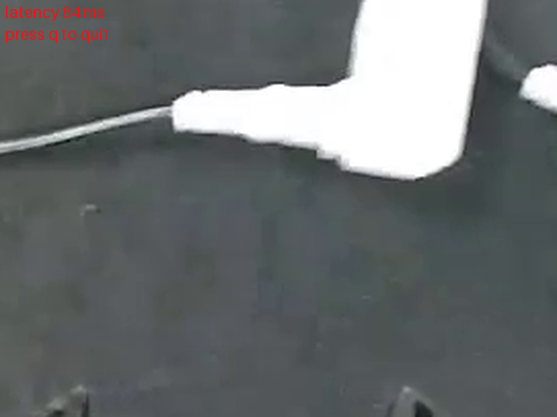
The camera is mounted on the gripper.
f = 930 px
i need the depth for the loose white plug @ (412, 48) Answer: 0.210 m.
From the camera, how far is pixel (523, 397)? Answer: 0.237 m.
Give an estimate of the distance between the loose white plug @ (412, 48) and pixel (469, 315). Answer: 0.068 m.
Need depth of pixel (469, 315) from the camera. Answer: 0.236 m.
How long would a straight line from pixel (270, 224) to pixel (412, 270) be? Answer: 0.037 m.
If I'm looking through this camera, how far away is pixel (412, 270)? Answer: 0.234 m.
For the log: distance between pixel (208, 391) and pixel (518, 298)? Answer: 0.080 m.
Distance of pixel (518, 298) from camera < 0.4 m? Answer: Yes.
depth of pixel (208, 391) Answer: 0.231 m.
